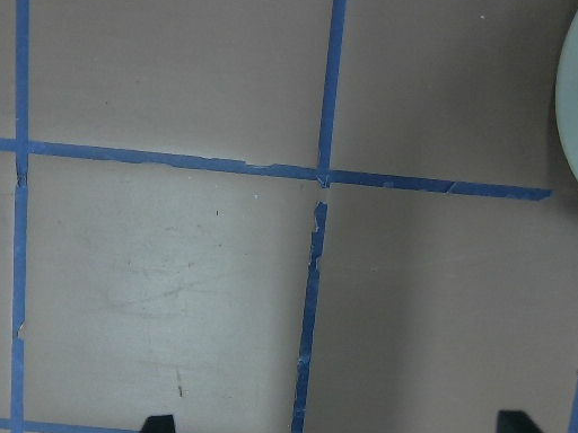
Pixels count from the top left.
| point (190, 62) depth estimate | 41.0cm. |
| point (484, 108) depth from viewpoint | 41.5cm. |
| point (295, 228) distance from lens | 42.8cm. |
| measured distance point (501, 380) to point (480, 323) | 5.6cm. |
| viewer distance to point (107, 14) | 40.5cm. |
| point (501, 380) depth from viewpoint | 44.4cm. |
